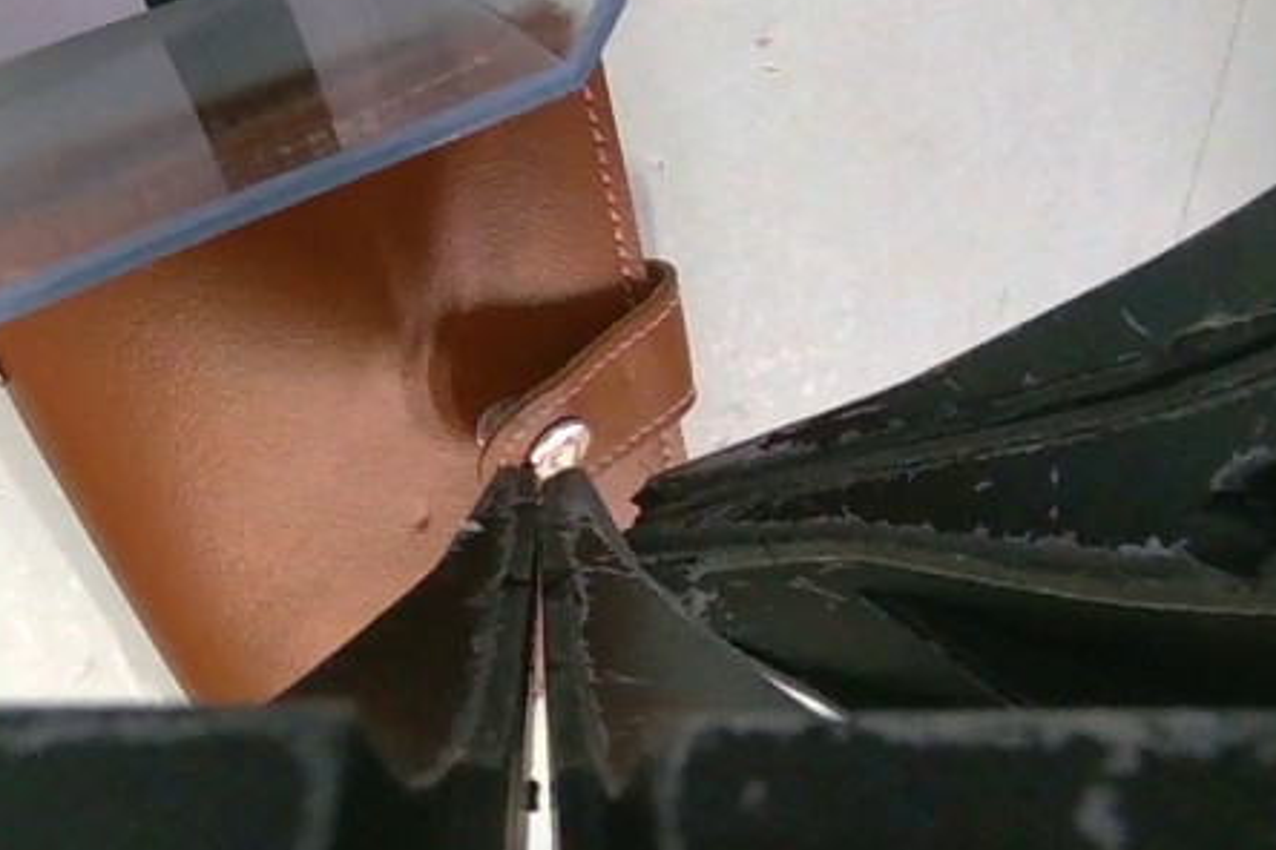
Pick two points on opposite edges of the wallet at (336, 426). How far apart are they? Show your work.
Real size: about 8.3 cm
Endpoints: (90, 530), (676, 284)
Apparent size = sqrt((676 - 90)^2 + (530 - 284)^2) = 636 px
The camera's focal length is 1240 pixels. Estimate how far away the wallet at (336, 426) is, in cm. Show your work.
Distance = focal length * real size / apparent size = 1240 * 8.3 / 636 = 16.2 cm
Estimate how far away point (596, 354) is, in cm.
16.7
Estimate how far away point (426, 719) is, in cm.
7.8
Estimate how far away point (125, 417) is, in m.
0.15
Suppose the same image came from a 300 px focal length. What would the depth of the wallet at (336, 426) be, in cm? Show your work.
Distance = focal length * real size / apparent size = 300 * 8.3 / 636 = 3.9 cm
